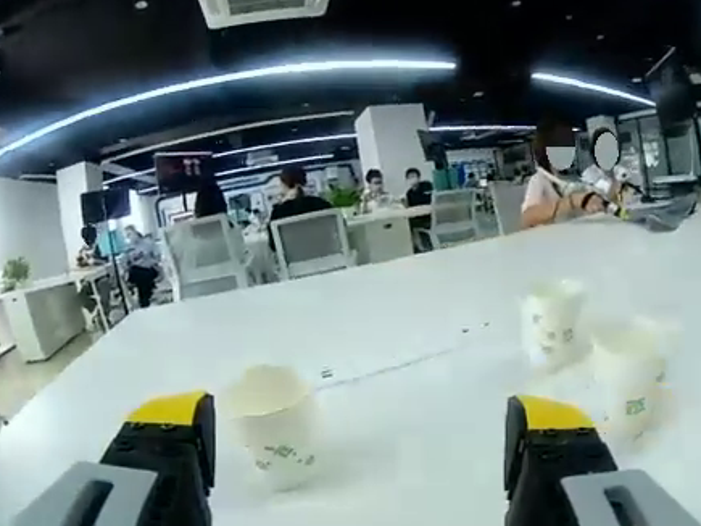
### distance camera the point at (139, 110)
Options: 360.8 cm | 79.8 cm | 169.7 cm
360.8 cm

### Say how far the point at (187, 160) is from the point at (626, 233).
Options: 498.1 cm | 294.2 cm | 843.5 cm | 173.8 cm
294.2 cm

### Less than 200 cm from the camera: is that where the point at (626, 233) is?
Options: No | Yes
Yes

